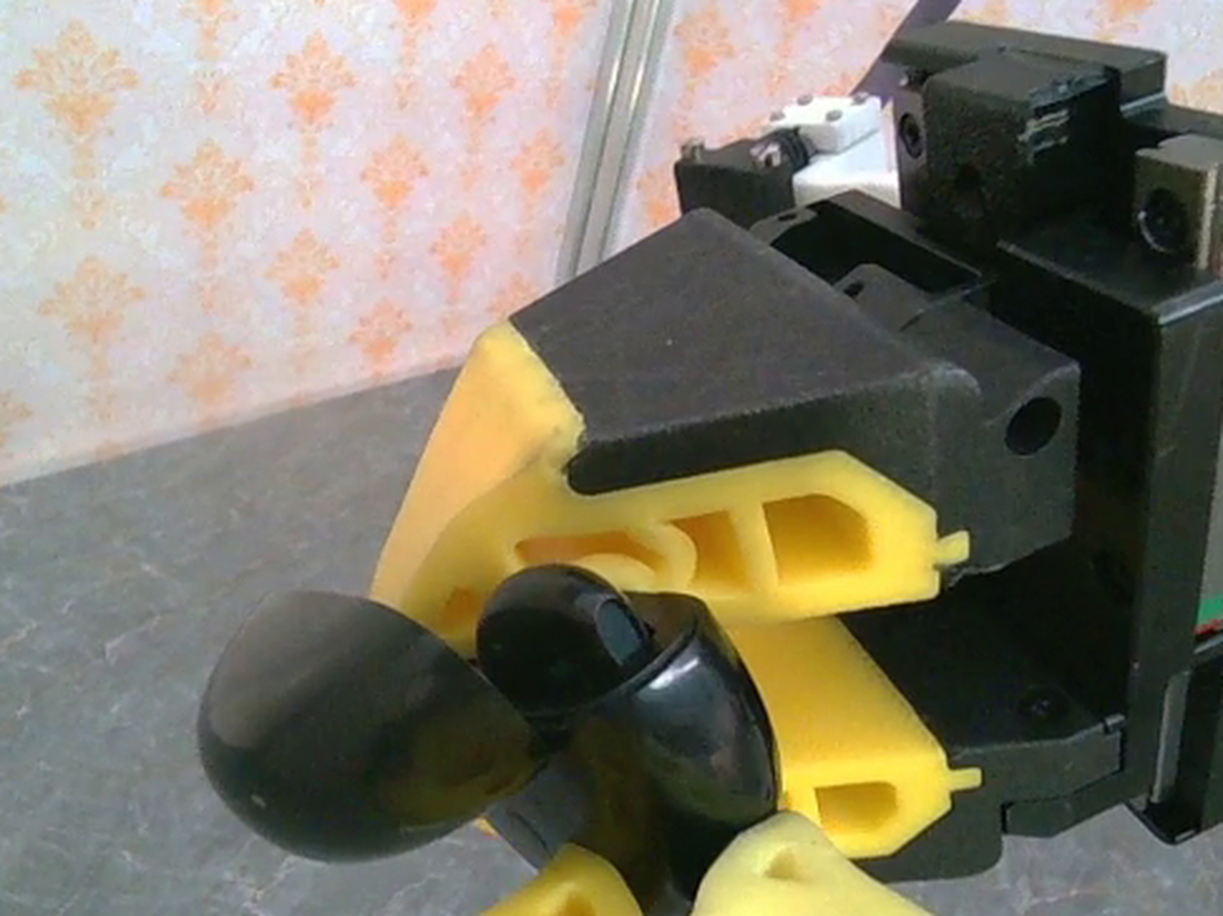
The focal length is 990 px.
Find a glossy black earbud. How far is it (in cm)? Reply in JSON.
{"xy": [356, 738], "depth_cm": 7.7}
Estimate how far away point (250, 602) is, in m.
0.548
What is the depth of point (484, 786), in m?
0.082
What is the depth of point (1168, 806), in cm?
13.7
